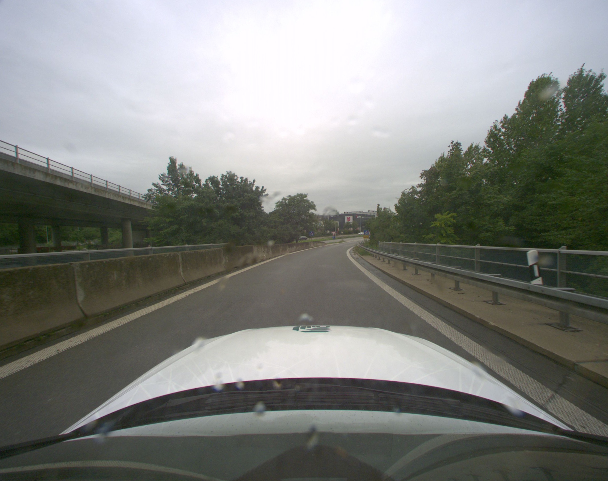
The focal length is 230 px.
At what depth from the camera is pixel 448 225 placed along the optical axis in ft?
44.8

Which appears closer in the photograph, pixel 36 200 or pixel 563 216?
pixel 563 216

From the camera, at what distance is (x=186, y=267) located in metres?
7.37

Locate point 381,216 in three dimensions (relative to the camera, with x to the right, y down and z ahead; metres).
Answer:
(10.43, -3.16, 32.36)

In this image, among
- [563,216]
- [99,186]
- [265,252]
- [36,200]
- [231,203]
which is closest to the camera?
[563,216]

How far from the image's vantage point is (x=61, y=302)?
3.74m

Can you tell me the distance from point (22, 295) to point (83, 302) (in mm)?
885

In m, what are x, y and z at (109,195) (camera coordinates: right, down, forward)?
(-20.37, -4.37, 23.31)

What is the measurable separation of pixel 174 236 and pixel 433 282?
18.1 meters

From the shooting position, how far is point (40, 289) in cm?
347

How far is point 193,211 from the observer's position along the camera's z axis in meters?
15.4

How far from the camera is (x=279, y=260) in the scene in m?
15.5

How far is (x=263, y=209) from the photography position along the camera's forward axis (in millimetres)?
21930

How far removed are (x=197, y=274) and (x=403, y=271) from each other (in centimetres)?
793

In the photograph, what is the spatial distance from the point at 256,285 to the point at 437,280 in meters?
5.94

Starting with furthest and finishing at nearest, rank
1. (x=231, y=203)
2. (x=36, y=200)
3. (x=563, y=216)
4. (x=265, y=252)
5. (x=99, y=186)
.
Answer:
(x=99, y=186) → (x=36, y=200) → (x=231, y=203) → (x=265, y=252) → (x=563, y=216)

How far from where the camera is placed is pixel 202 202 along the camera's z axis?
56.1ft

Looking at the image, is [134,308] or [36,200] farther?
[36,200]

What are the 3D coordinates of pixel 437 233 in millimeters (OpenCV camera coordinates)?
(7699, -337, 13524)

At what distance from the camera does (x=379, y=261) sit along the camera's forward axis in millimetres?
13915

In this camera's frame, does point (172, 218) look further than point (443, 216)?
Yes

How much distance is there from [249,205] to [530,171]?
834 inches

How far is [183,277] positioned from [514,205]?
24479mm
